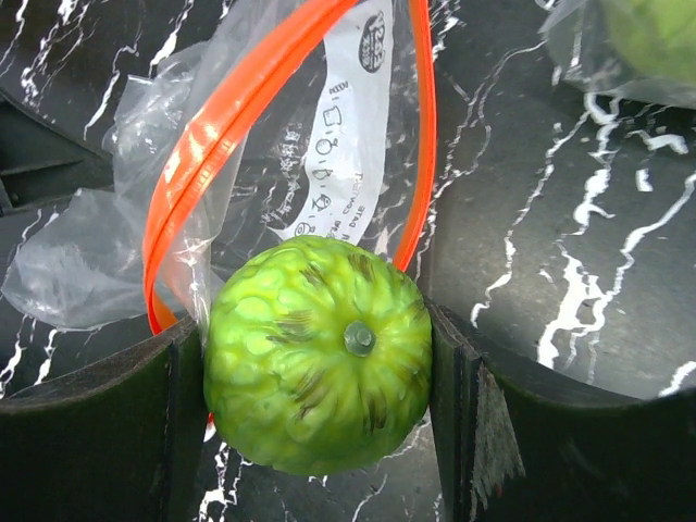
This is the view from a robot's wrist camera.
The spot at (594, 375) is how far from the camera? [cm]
20.0 centimetres.
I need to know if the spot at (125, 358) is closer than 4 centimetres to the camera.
No.
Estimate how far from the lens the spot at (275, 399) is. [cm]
10.2 centimetres.
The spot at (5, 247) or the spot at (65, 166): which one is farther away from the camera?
The spot at (5, 247).
